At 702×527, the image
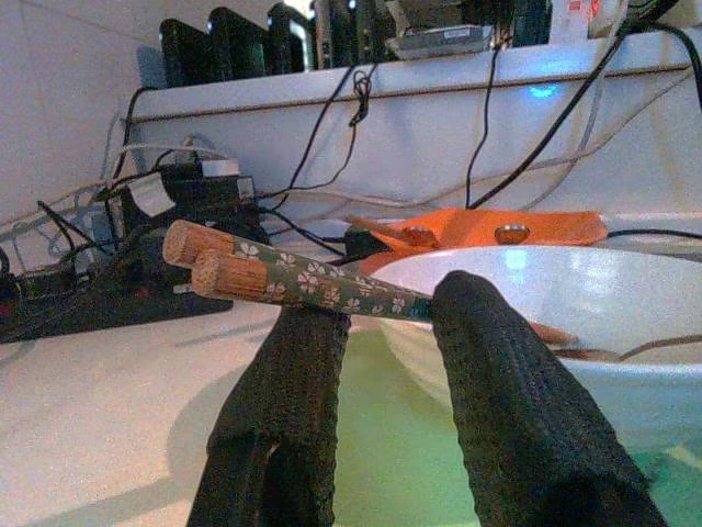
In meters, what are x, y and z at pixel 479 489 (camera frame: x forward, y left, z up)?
(0.068, -0.019, -0.034)

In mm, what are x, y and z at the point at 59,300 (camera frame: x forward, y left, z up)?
(367, 248, -28)

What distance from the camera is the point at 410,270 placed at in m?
0.243

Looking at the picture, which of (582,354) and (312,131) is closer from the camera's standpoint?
(582,354)

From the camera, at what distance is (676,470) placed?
0.544 ft

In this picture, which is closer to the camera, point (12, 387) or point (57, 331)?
point (12, 387)

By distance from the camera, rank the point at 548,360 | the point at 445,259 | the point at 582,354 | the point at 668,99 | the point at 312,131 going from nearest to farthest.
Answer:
the point at 548,360
the point at 582,354
the point at 445,259
the point at 668,99
the point at 312,131

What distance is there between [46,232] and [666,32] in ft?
2.421

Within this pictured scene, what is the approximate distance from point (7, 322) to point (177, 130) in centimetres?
41.2

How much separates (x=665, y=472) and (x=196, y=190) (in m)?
0.532

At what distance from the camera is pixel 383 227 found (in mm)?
307

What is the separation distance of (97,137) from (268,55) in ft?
0.904

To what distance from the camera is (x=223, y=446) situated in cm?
6.2

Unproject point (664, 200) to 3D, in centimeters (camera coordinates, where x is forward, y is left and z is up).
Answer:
(51.9, -36.5, 7.8)

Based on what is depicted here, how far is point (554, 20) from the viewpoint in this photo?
54.0 centimetres

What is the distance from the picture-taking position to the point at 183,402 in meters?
0.251

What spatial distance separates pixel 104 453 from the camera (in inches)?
8.25

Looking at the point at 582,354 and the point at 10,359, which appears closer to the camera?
the point at 582,354

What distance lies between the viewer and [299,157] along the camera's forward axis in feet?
2.032

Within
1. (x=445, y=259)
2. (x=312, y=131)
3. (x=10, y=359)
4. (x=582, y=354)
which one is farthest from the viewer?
(x=312, y=131)

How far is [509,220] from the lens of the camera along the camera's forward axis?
1.469ft

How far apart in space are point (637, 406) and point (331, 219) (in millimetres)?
524

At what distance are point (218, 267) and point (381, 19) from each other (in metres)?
0.640
